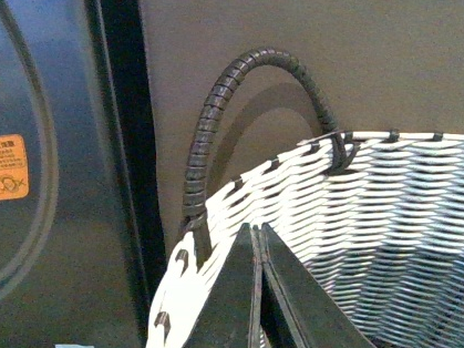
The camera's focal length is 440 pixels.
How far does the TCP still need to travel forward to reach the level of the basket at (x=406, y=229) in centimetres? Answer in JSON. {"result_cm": 20.7}
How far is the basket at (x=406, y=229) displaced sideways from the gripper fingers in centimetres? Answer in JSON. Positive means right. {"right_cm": 15.9}
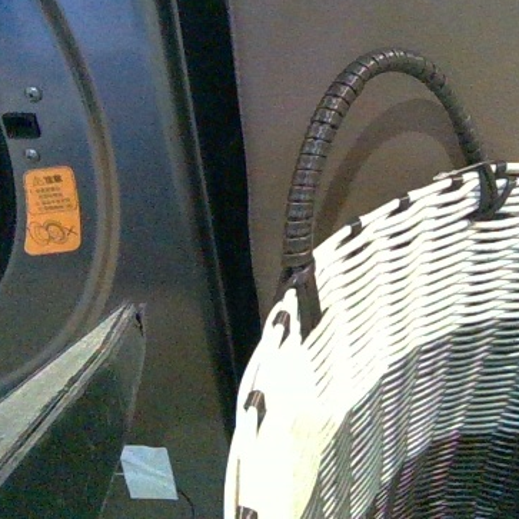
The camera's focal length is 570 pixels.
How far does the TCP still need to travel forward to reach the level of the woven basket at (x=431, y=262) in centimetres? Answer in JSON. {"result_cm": 18.4}
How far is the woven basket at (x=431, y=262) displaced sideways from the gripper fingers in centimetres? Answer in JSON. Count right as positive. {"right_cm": 5.7}
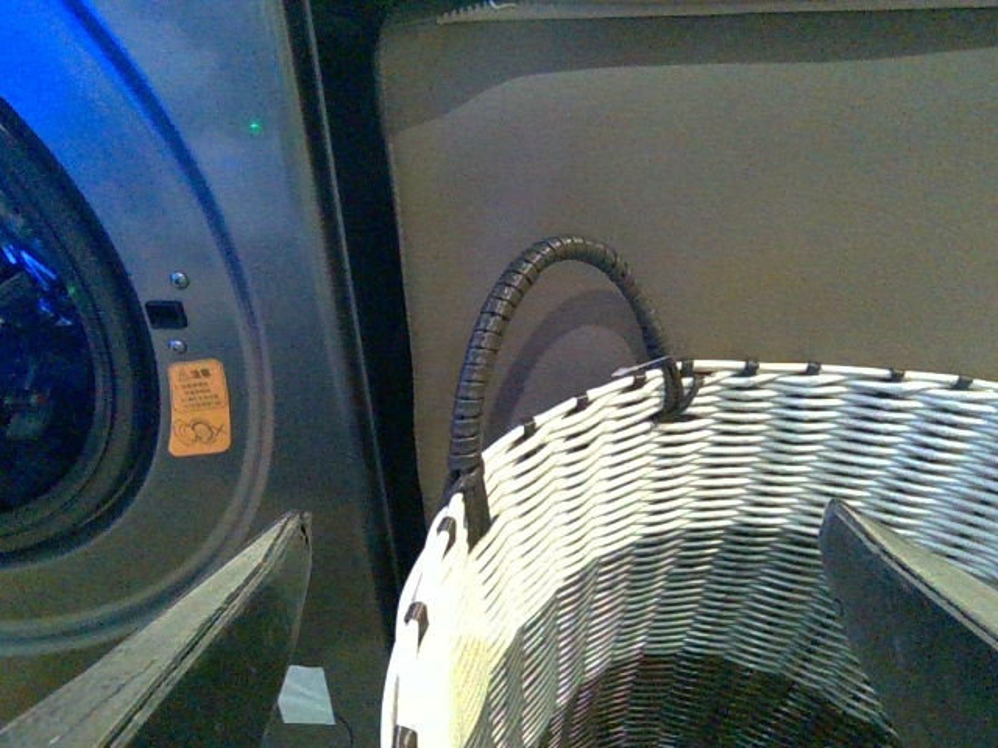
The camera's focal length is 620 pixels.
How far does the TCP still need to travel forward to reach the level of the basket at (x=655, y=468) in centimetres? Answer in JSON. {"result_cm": 19.9}
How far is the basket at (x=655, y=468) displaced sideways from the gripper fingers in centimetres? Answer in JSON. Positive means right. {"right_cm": 7.8}
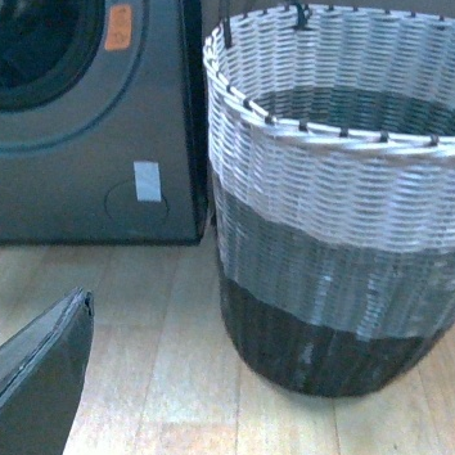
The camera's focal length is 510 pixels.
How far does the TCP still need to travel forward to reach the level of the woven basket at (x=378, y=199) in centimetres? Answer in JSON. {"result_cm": 32.9}
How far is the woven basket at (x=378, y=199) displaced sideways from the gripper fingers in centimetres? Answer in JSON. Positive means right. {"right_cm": 11.2}
